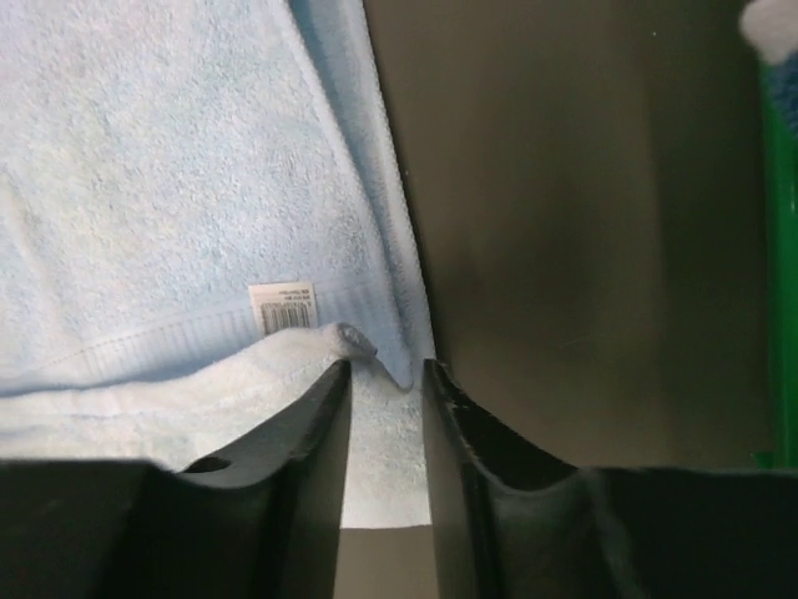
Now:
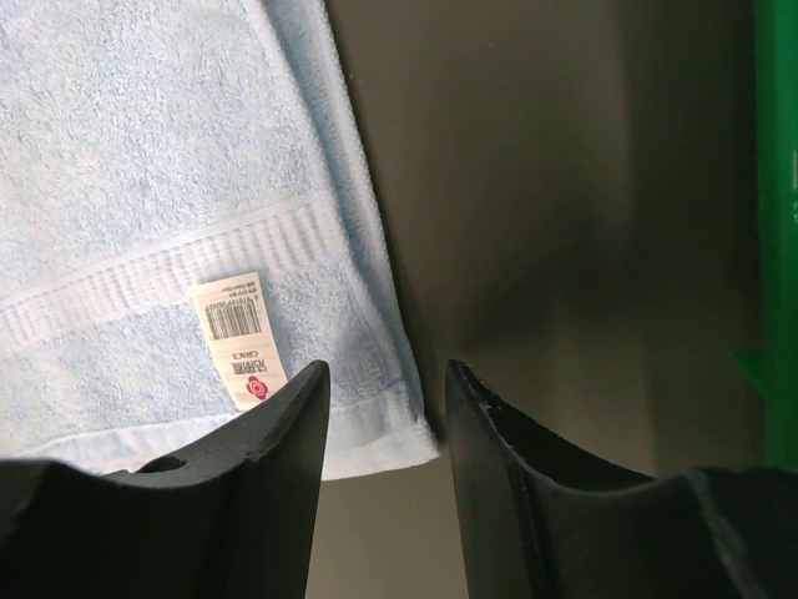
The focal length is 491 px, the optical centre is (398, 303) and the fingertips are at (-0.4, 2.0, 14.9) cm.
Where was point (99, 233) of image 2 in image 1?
[172, 292]
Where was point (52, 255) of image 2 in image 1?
[130, 307]
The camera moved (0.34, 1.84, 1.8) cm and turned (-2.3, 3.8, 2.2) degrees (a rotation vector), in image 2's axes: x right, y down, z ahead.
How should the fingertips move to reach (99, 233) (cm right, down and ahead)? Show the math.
Match in image 1: (172, 292)
Lens distortion: small
With the camera's turn undone = (172, 292) rotated by (2.3, -3.8, -2.2) degrees = (130, 281)
Parallax in y = 281 - 233 = 48 px
Pixels from centre = 281 - 303 = -22 px
Depth = (focal length * move down - pixels from centre * move ahead) / parallax = (491 * 1.84 - (-22) * 1.8) / 48 = (903.44 - (-39.6)) / 48 = 943.04 / 48 = 19.6 cm
Right of the camera ~ -12.1 cm
Down from the camera ~ -2.8 cm
Offset = (right, down, depth) - fingertips = (-12.1, -2.8, 19.6) - (-0.4, 2.0, 14.9) = (-11.7, -4.8, 4.7) cm
Is that point where the fingertips would close? no
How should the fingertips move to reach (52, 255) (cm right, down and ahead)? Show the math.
Match in image 1: (130, 307)
Lens distortion: small
With the camera's turn undone = (130, 307) rotated by (2.3, -3.8, -2.2) degrees = (86, 298)
Parallax in y = 298 - 255 = 43 px
Pixels from centre = 298 - 303 = -5 px
Depth = (focal length * move down - pixels from centre * move ahead) / parallax = (491 * 1.84 - (-5) * 1.8) / 43 = (903.44 - (-9)) / 43 = 912.44 / 43 = 21.2 cm
Right of the camera ~ -15.2 cm
Down from the camera ~ -2.1 cm
Offset = (right, down, depth) - fingertips = (-15.2, -2.1, 21.2) - (-0.4, 2.0, 14.9) = (-14.8, -4.1, 6.3) cm
Is that point where the fingertips would close? no
